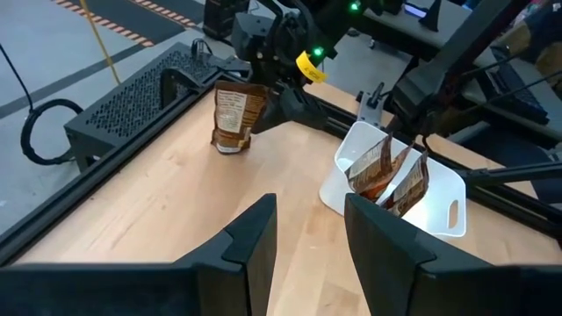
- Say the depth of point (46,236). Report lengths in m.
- about 0.292 meters
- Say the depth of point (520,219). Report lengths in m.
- about 0.537 meters
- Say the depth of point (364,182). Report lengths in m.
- about 0.370 meters
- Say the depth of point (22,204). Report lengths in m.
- about 1.087 meters
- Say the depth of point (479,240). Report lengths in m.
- about 0.477 meters
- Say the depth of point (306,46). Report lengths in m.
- about 0.313 meters
